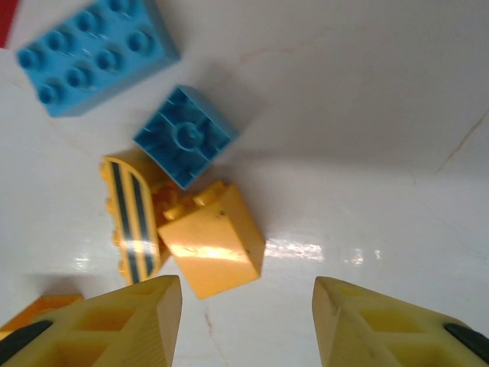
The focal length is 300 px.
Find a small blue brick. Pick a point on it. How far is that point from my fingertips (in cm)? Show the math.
Where the fingertips would meet: at (247, 290), depth ≈ 9.4 cm
Small blue brick: at (116, 41), depth ≈ 12.3 cm
Forward = object depth − fingertip depth = 12.3 − 9.4 = 2.9 cm
Right of the fingertips ≈ -5.3 cm
Down from the fingertips ≈ -9.2 cm
Total distance = √(forward² + right² + down²) = √(2.9² + (-5.3)² + (-9.2)²) = 11.0 cm
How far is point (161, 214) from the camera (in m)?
0.133
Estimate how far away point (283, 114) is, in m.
0.140
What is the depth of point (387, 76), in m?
0.129
